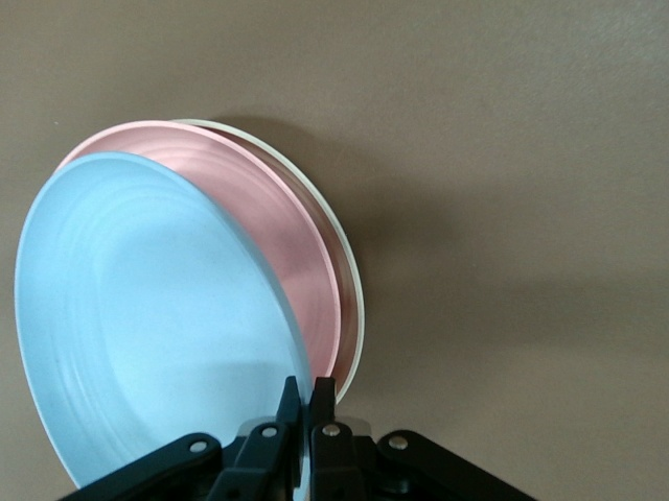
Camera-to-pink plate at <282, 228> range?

about 20.7 cm

